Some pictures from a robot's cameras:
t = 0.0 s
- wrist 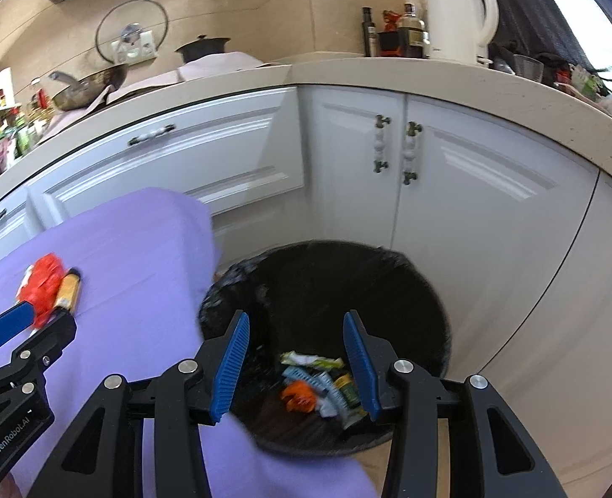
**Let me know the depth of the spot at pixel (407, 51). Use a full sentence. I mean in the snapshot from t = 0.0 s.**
Seen from the camera, the spot at pixel (407, 51) lies at a depth of 55.6 centimeters.

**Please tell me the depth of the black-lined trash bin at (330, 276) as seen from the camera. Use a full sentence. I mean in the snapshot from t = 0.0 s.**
The black-lined trash bin at (330, 276) appears at a camera distance of 36.3 centimeters.

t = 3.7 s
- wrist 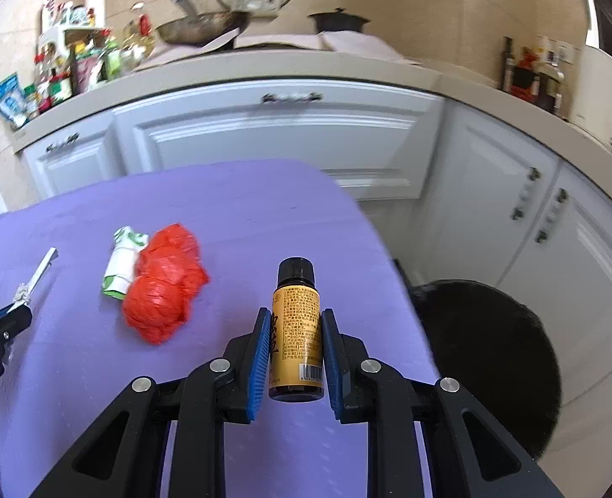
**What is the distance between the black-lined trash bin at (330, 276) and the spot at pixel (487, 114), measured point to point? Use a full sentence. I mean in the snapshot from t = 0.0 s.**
The actual distance between the black-lined trash bin at (330, 276) and the spot at pixel (487, 114) is close to 32.5 centimeters.

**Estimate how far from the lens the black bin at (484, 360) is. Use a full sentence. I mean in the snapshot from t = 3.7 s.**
The range from the camera to the black bin at (484, 360) is 29.3 centimeters.

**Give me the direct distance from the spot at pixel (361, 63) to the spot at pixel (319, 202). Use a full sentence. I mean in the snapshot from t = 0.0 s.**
The estimated distance from the spot at pixel (319, 202) to the spot at pixel (361, 63) is 46.3 centimeters.

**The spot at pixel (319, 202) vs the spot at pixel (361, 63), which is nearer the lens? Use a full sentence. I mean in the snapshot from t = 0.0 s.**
Of the spot at pixel (361, 63) and the spot at pixel (319, 202), the one nearer the lens is the spot at pixel (361, 63).

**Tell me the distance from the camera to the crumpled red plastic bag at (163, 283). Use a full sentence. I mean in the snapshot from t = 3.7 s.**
The crumpled red plastic bag at (163, 283) is at a depth of 13.9 centimeters.

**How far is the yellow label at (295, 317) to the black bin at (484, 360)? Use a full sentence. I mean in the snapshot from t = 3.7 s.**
As the crow flies, the yellow label at (295, 317) to the black bin at (484, 360) is 35.6 centimeters.

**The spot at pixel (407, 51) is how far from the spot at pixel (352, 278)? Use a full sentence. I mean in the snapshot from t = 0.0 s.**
The vector from the spot at pixel (352, 278) to the spot at pixel (407, 51) has a length of 69.7 centimeters.

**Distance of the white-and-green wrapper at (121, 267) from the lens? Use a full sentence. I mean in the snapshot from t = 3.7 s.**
The depth of the white-and-green wrapper at (121, 267) is 16.0 centimeters.

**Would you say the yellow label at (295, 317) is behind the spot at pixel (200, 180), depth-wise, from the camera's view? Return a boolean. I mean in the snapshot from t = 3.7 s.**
False

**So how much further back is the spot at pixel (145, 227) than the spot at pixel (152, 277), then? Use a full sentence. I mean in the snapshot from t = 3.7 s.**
Along the optical axis, the spot at pixel (145, 227) is offset behind the spot at pixel (152, 277) by 9.8 centimeters.

